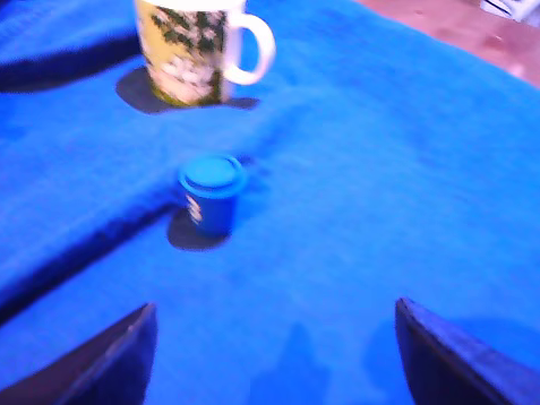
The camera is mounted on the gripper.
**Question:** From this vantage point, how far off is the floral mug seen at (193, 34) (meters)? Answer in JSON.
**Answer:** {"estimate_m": 0.353}

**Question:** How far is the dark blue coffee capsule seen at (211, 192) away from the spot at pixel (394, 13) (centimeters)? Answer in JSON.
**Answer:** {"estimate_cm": 41.0}

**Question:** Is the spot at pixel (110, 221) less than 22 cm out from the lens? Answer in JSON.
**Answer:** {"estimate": false}

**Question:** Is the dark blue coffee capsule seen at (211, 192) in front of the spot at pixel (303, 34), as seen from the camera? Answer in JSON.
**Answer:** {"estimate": true}

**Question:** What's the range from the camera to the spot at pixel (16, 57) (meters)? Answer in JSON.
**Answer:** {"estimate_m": 0.367}

